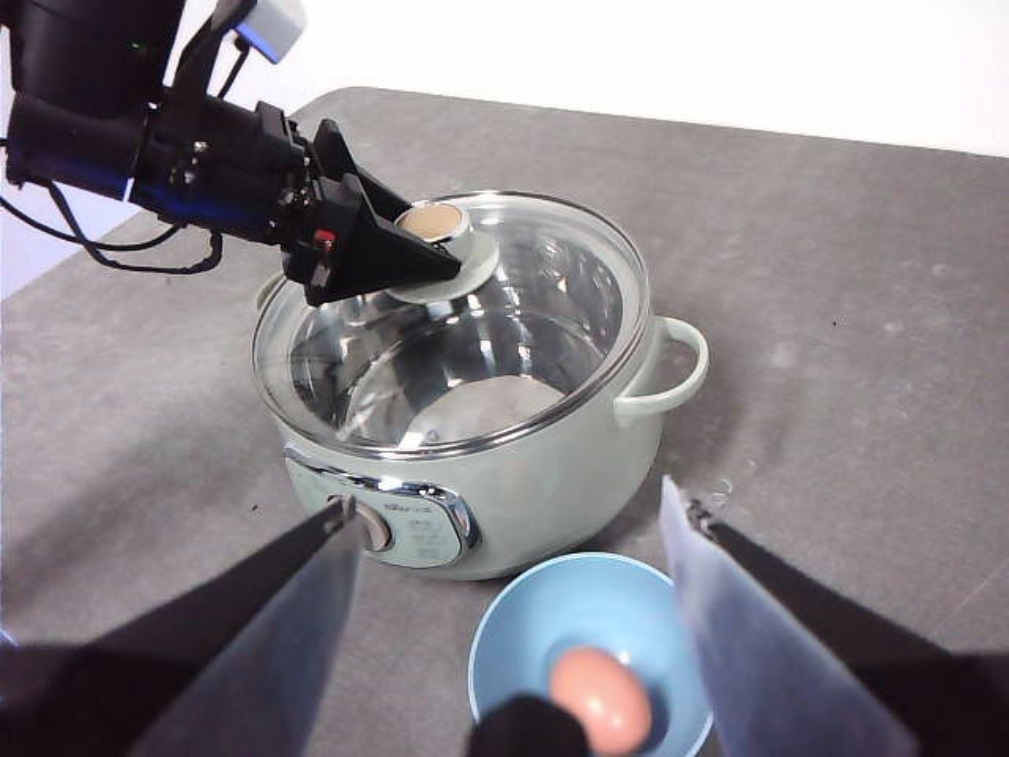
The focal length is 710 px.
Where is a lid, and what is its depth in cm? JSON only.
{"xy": [376, 374], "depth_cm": 51.0}
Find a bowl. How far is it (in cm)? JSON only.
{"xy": [601, 600], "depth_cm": 39.4}
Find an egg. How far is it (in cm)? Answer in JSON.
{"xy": [593, 686], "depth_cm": 35.0}
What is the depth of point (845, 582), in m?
0.41
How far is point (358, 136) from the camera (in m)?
0.94
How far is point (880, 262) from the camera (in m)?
0.60
